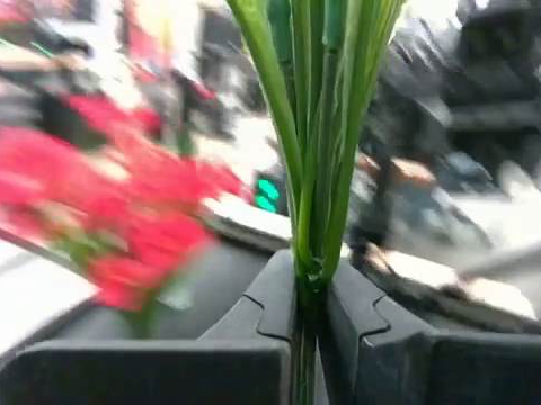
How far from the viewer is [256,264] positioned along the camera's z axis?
0.769 meters

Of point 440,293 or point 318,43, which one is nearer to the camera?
point 318,43

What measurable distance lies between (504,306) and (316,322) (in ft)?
2.642

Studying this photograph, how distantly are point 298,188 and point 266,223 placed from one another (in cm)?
83.9

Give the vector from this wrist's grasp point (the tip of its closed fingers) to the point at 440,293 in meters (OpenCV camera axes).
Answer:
(0.338, 0.166, 0.634)

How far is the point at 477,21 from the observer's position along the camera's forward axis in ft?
0.853

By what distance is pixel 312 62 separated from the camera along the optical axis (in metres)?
0.083

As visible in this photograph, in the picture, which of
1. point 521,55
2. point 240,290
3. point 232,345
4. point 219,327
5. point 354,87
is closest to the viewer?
point 232,345

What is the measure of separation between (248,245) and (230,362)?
81.1cm

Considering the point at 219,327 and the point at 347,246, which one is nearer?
the point at 219,327

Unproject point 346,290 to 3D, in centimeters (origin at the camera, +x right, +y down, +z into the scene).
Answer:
(1.6, 1.9, 7.6)

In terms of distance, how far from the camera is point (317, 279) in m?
0.086

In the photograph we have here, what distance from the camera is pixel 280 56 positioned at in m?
0.086

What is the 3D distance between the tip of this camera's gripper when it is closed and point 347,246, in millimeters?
653

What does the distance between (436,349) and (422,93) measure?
280 mm

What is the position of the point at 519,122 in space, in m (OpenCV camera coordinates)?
(0.175, -0.057, 0.255)

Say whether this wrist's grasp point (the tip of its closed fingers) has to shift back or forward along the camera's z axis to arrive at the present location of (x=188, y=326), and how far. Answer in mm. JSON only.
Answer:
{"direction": "forward", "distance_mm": 468}

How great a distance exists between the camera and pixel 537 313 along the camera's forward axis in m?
0.674

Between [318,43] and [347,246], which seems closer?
[318,43]

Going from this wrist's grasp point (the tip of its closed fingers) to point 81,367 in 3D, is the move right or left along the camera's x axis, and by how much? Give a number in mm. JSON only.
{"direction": "left", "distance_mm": 28}

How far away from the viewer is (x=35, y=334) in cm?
50.2

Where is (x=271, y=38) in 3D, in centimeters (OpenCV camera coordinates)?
(0.0, -3.8, 8.5)

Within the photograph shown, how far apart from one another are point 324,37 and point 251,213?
89.5 centimetres

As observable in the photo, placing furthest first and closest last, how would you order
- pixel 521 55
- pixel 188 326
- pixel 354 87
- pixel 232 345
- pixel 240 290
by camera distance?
1. pixel 240 290
2. pixel 188 326
3. pixel 521 55
4. pixel 354 87
5. pixel 232 345

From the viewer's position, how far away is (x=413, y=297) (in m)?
0.733

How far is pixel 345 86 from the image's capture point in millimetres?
84

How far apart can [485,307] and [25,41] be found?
12.710 ft
